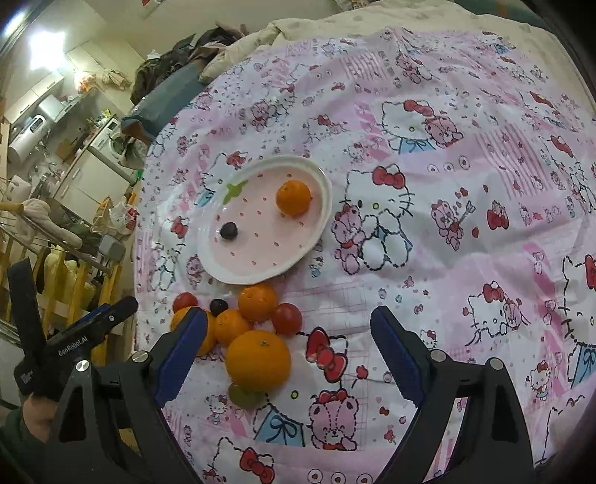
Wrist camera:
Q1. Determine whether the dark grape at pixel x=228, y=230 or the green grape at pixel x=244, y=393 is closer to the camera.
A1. green grape

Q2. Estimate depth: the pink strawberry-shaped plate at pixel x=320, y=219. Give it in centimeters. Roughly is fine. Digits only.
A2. 26

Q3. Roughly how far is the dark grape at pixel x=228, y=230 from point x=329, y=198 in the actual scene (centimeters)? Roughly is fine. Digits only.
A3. 14

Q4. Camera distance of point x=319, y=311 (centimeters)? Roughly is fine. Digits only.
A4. 22

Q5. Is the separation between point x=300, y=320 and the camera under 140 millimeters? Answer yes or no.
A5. No

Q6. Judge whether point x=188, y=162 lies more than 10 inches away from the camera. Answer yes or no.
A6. Yes

